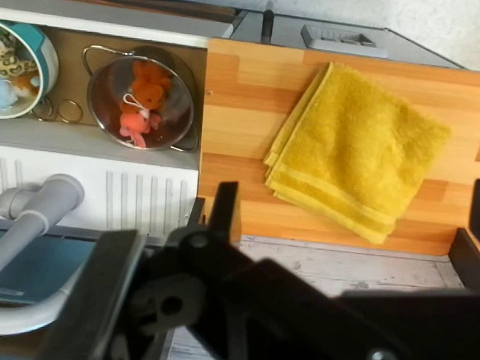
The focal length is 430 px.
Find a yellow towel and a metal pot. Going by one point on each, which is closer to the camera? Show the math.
Yellow towel: pixel (356, 145), depth ≈ 48.5 cm
Metal pot: pixel (112, 78), depth ≈ 53.8 cm
Comparison: 48.5 < 53.8
Closer to the camera: yellow towel
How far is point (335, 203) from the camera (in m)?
0.517
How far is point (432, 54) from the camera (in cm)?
69.0
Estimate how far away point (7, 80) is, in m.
0.528
